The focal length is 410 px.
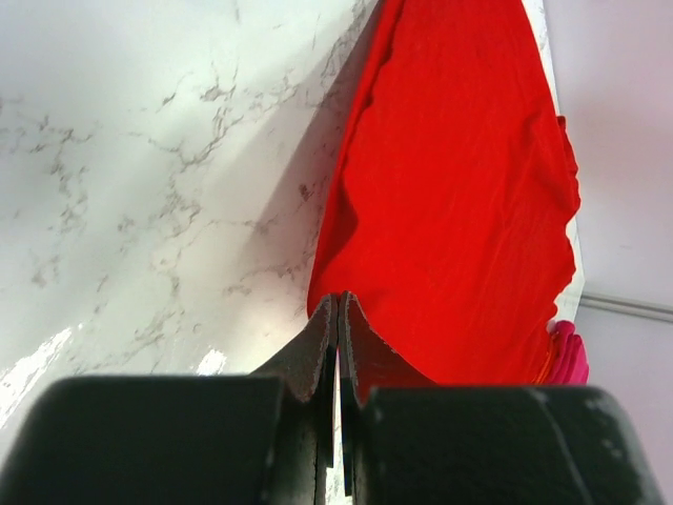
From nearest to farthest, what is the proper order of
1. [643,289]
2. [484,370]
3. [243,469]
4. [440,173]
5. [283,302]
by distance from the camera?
[243,469]
[283,302]
[440,173]
[484,370]
[643,289]

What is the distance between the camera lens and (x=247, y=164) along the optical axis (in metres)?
0.203

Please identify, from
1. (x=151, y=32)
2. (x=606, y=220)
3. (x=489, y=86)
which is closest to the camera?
(x=151, y=32)

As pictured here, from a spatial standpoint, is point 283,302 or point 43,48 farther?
point 283,302

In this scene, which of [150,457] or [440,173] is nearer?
[150,457]

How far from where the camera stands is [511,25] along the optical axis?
39.9cm

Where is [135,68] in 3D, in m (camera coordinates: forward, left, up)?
(0.158, 0.080, 0.072)

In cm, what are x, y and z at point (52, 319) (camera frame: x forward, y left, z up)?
(14.8, 10.6, -2.4)

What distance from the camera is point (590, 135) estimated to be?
0.610 m

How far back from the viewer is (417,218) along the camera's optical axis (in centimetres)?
32.6

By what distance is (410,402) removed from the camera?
0.107 ft

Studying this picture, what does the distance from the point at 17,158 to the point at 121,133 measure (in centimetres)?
3.5

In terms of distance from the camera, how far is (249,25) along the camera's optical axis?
0.634ft

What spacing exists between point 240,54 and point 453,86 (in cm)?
20.8

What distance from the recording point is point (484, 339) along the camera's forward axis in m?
0.472

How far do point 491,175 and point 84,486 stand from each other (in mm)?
439

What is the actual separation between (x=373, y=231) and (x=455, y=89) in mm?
154

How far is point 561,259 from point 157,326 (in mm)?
621

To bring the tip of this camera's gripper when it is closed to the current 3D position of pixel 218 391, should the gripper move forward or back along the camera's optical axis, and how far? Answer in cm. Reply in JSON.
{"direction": "back", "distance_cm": 11.6}

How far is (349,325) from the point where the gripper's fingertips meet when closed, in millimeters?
40

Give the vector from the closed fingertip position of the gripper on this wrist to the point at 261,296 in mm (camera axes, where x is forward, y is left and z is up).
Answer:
(72, 42, -4)

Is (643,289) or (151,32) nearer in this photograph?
(151,32)

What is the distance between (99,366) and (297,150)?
14.0 cm

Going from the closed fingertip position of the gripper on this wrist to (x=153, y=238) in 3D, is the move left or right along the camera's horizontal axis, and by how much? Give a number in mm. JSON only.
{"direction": "left", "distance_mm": 78}

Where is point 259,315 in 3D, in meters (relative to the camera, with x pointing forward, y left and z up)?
(0.222, 0.045, -0.033)

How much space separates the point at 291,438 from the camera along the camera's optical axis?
0.043 metres

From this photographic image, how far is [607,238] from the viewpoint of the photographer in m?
0.781
